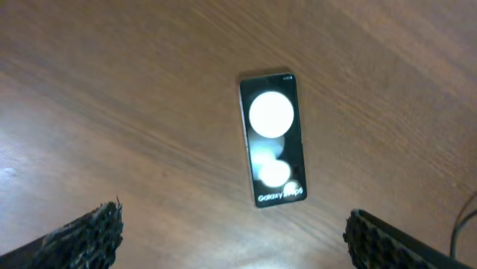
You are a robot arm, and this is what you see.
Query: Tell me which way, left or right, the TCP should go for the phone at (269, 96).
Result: Right.
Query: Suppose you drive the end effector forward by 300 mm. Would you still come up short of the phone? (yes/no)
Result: No.
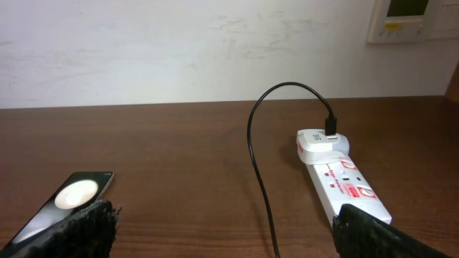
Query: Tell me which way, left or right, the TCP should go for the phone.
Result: Left.
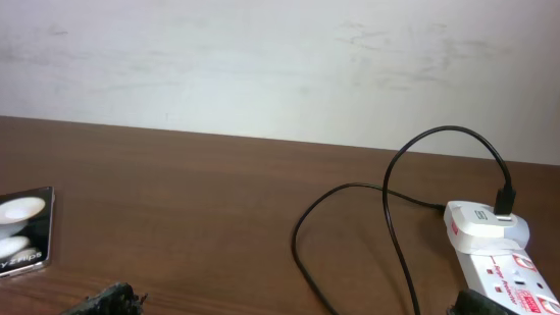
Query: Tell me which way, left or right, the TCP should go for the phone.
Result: Left.
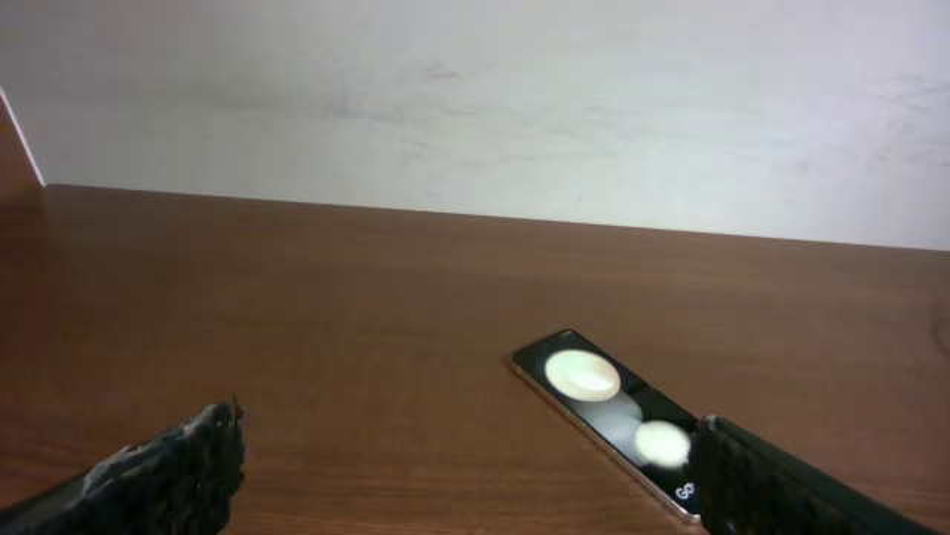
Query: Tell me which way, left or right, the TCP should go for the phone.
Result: Right.
